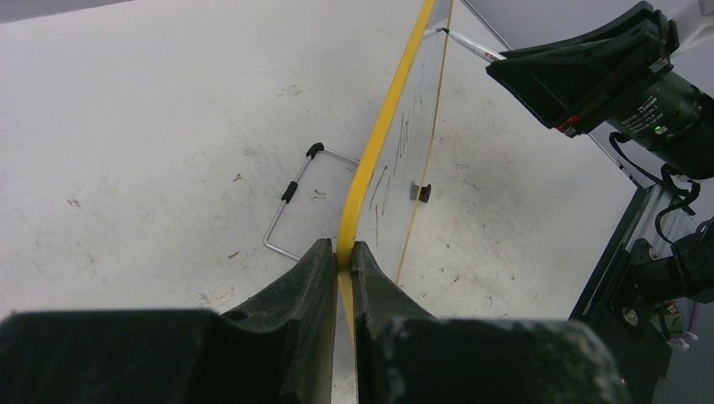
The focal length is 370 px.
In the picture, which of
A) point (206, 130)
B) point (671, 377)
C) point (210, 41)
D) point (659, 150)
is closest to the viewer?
point (659, 150)

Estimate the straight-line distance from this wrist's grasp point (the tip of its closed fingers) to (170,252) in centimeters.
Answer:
27.7

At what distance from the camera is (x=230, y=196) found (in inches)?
16.01

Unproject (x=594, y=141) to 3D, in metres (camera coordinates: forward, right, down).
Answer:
(0.748, 0.496, -0.134)

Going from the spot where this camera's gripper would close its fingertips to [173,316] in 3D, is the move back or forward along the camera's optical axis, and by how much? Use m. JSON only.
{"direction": "back", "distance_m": 0.115}

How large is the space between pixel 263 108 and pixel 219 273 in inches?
8.82

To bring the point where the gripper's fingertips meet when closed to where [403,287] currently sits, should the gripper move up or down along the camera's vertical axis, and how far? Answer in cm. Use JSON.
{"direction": "down", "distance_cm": 8.1}

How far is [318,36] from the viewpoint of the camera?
1.871ft

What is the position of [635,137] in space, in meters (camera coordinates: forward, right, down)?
(0.312, 0.243, -0.060)

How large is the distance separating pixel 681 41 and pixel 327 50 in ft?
1.410

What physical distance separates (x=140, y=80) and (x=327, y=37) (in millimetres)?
287

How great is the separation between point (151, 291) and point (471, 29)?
0.745 m

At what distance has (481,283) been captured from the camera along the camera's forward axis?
1.592ft

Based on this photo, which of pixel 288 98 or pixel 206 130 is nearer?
pixel 206 130

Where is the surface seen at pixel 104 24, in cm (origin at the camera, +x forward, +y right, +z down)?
(44.2, -30.7, -22.3)

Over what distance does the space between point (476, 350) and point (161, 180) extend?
41.8 centimetres

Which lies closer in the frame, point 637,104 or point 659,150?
point 637,104

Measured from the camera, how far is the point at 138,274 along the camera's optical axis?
34.1 cm

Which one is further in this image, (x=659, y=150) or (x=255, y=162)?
(x=255, y=162)

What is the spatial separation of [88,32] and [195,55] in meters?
0.118

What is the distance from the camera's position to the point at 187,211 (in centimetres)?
38.3

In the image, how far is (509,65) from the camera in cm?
32.9

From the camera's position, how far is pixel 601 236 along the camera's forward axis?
0.624 metres

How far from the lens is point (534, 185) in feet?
2.011

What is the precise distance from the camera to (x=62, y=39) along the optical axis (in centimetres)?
41.4

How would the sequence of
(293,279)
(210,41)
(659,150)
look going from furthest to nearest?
(210,41)
(659,150)
(293,279)

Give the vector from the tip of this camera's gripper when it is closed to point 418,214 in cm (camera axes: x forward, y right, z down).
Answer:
(34.6, 9.2, -0.7)
